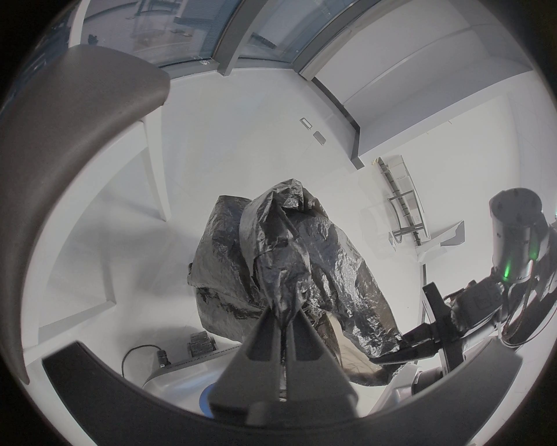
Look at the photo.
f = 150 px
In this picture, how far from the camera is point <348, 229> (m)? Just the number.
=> 1.014
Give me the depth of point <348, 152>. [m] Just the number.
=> 1.489
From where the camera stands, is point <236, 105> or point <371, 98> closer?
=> point <236, 105>
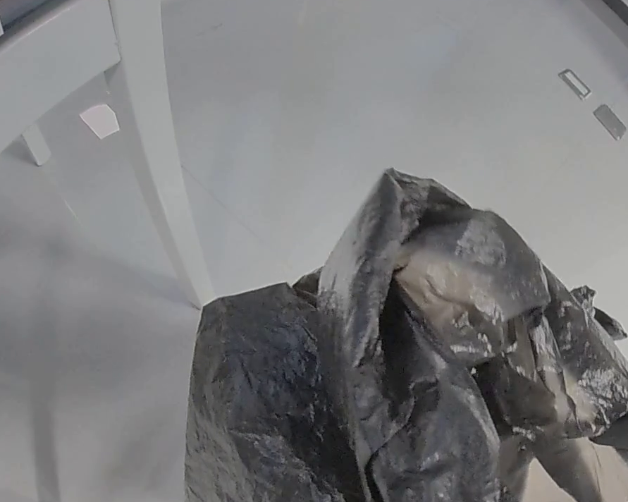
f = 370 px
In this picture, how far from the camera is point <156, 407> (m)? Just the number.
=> 0.426
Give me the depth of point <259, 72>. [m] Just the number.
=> 0.707
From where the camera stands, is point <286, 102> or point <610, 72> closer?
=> point <286, 102>
